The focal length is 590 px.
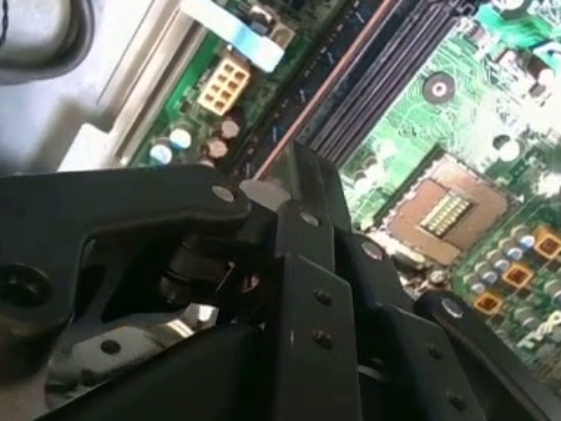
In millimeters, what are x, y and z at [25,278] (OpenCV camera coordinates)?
(-31, 8, 72)

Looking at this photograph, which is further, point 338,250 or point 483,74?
point 483,74

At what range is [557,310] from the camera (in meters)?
0.269

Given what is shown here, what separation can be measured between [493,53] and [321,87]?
7.2 cm

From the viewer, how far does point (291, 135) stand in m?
0.181

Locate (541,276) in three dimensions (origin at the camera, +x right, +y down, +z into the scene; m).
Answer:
(0.115, 0.029, 0.258)

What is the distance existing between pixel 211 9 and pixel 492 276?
6.24 inches

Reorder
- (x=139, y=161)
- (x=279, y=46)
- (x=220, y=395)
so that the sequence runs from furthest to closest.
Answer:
(x=139, y=161), (x=279, y=46), (x=220, y=395)

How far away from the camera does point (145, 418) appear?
6.7 centimetres

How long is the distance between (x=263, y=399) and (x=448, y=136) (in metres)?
0.172

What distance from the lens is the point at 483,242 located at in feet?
0.809

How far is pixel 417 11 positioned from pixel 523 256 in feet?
0.393

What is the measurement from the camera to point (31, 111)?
226mm

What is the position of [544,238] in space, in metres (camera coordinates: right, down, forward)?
(0.108, 0.011, 0.238)

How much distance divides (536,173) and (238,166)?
0.119 metres

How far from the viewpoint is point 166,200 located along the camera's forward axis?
10.1cm

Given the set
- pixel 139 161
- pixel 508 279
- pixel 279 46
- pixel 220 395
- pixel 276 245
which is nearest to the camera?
pixel 220 395

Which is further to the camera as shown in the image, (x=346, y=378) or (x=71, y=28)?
(x=71, y=28)

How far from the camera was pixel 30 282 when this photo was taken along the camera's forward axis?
2.84 inches

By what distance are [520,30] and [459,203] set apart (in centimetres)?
7.0

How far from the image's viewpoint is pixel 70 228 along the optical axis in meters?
0.082

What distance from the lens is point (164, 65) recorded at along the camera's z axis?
213 millimetres

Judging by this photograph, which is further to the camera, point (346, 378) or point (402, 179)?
point (402, 179)
